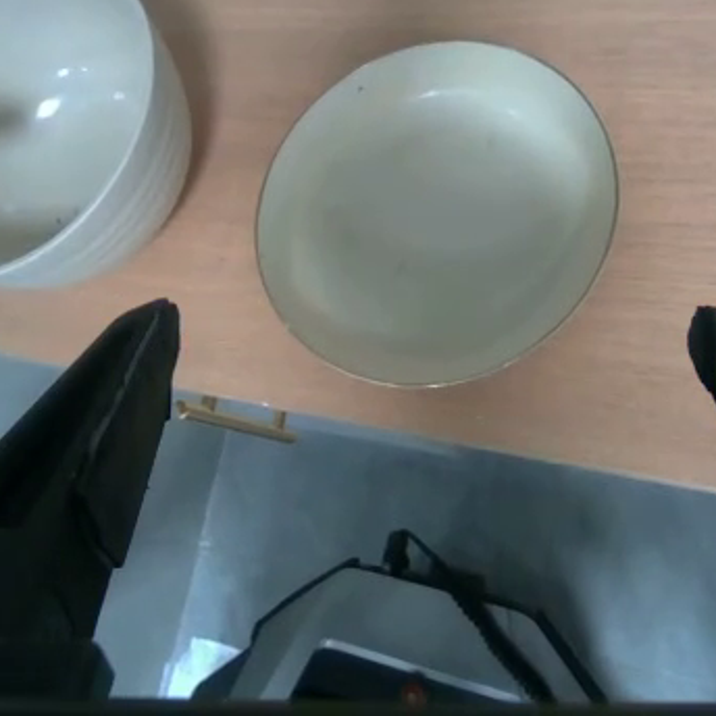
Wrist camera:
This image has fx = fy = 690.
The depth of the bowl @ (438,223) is 11.7 inches.
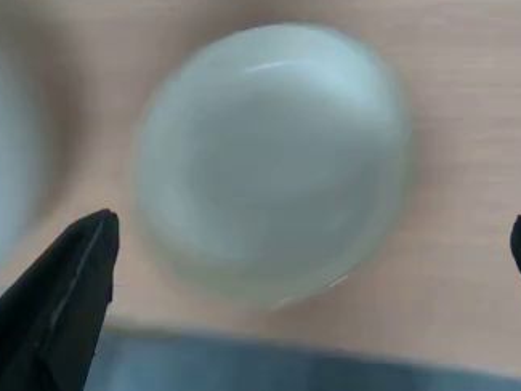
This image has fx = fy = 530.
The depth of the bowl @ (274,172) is 11.3 inches.
